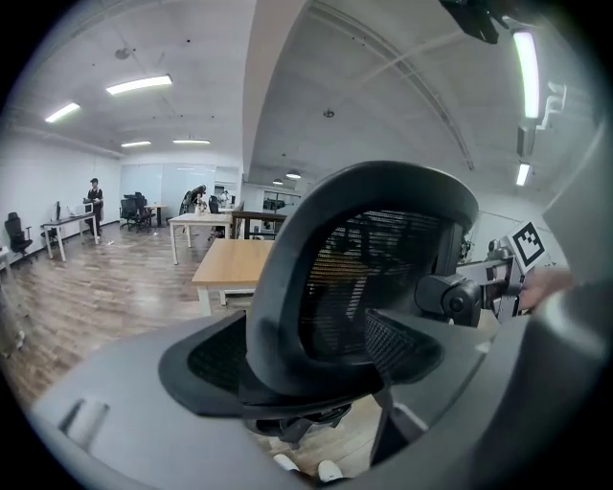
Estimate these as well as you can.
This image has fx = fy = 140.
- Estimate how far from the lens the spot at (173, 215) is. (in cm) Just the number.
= 438.2
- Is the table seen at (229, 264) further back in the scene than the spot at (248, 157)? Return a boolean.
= false
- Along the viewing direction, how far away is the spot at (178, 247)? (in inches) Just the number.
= 106.5
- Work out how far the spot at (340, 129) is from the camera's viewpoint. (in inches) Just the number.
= 129.6
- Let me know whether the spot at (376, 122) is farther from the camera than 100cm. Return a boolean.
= true
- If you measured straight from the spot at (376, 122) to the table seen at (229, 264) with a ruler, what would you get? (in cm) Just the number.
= 417.1
